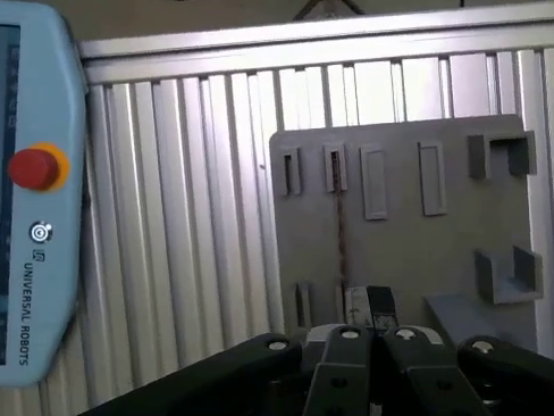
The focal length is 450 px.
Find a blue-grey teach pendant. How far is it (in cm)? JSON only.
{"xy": [17, 227], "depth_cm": 33.5}
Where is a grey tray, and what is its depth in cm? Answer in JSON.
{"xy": [443, 251], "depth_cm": 36.5}
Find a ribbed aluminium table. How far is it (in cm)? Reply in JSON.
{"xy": [194, 227], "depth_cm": 37.2}
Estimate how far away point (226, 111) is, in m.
0.368
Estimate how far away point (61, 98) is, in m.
0.333
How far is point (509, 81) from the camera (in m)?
0.368
